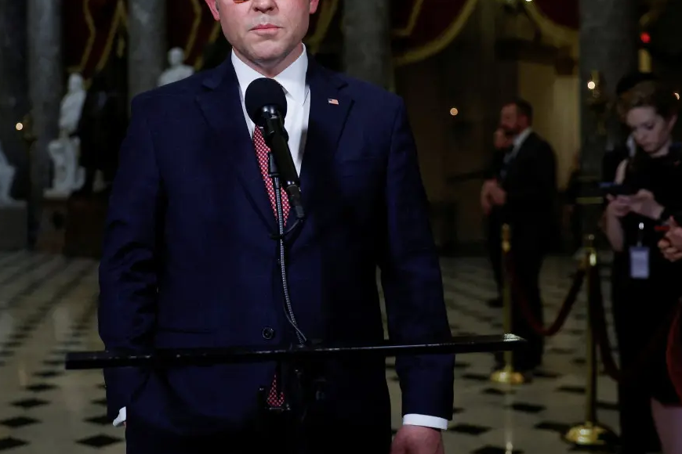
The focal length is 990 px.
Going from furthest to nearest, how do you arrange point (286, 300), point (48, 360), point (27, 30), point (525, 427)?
point (27, 30) → point (48, 360) → point (525, 427) → point (286, 300)

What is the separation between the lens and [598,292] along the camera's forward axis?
5418 mm

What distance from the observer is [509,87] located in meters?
19.5

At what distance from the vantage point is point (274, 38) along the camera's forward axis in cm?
190

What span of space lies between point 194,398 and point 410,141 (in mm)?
691

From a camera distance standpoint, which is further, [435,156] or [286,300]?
[435,156]

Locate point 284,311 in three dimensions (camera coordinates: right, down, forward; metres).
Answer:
(-0.10, 0.15, 1.79)

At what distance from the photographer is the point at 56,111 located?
20735 mm

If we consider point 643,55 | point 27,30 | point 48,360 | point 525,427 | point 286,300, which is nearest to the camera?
point 286,300

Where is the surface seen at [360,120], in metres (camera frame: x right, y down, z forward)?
(0.04, -0.22, 2.01)

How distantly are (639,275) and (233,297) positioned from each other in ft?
8.75

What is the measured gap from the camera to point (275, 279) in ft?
6.24

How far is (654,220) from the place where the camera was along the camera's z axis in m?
4.00

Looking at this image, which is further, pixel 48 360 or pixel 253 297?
pixel 48 360

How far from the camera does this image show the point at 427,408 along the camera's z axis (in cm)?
191

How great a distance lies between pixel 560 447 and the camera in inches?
211

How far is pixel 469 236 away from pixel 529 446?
548 inches

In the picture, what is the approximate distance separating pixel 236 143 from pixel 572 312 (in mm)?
8621

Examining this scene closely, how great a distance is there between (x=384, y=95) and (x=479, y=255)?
52.3 ft

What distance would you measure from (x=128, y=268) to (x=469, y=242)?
17.4m

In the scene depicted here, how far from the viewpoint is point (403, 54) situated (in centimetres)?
1563

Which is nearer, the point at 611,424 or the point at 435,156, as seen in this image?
the point at 611,424

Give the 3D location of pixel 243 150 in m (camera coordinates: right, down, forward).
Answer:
(-0.20, -0.15, 1.97)
